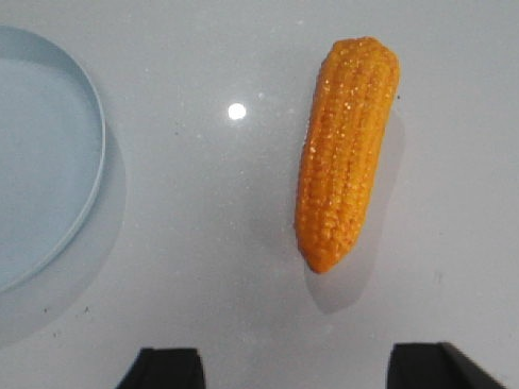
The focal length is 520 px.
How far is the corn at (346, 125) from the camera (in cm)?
29.4
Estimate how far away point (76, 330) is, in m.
0.295
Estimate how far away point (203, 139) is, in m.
0.328
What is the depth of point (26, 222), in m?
0.315
